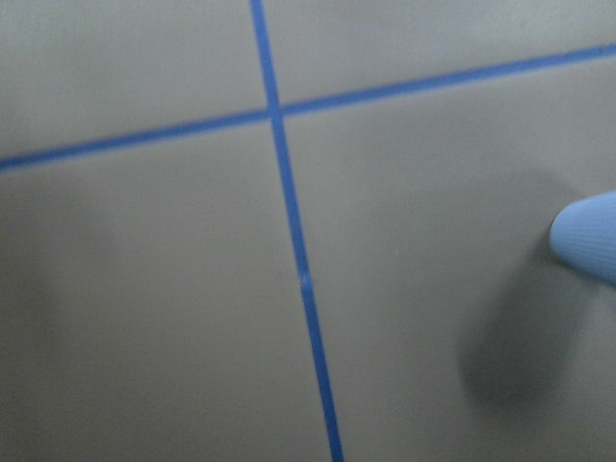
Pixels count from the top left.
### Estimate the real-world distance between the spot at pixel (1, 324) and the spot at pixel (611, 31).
The spot at pixel (1, 324) and the spot at pixel (611, 31) are 21.5 inches apart.

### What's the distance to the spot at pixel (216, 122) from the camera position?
The spot at pixel (216, 122) sits 14.1 inches from the camera.

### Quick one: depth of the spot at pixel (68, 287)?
In camera coordinates, the spot at pixel (68, 287) has a depth of 14.3 inches.

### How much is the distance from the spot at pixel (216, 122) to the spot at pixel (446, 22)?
Between the spot at pixel (216, 122) and the spot at pixel (446, 22), the distance is 7.8 inches.

